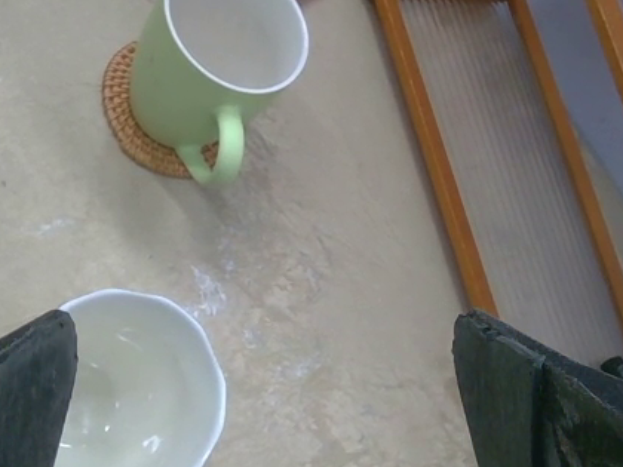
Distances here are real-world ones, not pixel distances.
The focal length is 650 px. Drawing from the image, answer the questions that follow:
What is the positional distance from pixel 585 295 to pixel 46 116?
45.9 cm

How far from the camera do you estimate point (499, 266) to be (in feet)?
1.749

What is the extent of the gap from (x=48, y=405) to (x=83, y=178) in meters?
0.273

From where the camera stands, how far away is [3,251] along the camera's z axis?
1.120ft

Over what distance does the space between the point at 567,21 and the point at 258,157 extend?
359 mm

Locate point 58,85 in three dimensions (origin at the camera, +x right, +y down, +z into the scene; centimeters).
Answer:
(-15.4, -9.0, 38.5)

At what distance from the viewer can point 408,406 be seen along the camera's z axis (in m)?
0.451

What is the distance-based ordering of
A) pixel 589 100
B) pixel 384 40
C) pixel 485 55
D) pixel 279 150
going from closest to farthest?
pixel 279 150 → pixel 384 40 → pixel 485 55 → pixel 589 100

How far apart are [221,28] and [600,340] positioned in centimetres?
41.2

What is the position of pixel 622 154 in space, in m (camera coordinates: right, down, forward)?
(0.301, -0.076, 0.647)

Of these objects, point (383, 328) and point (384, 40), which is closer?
point (383, 328)

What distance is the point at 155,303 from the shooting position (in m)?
0.256

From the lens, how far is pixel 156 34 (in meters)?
0.321

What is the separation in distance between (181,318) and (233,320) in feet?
0.468

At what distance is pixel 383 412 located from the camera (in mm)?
438

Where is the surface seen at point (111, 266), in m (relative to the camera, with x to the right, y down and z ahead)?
(-0.117, 0.019, 0.371)

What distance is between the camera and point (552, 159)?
23.80 inches

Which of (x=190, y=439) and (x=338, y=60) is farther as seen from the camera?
(x=338, y=60)

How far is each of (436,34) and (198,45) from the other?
0.267m

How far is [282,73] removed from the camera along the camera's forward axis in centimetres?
35.5

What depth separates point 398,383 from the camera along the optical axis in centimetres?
45.1

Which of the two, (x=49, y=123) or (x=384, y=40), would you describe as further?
(x=384, y=40)

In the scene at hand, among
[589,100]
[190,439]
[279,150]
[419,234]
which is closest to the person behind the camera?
[190,439]
